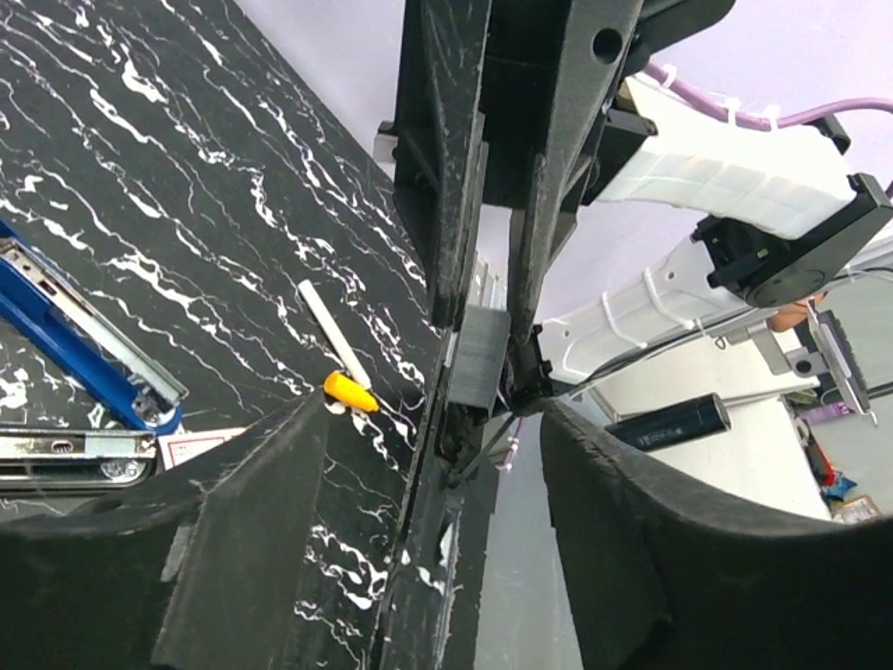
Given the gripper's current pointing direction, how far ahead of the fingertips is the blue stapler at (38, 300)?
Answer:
141 mm
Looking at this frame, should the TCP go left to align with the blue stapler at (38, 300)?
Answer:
yep
